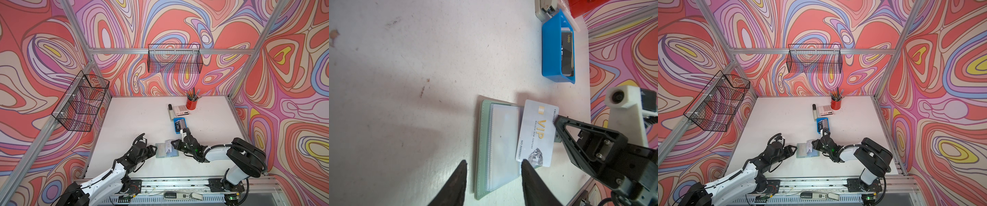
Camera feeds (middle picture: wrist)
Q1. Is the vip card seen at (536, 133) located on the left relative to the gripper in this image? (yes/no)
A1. No

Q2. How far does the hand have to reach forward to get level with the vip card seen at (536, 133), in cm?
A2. 7 cm from the fingertips.

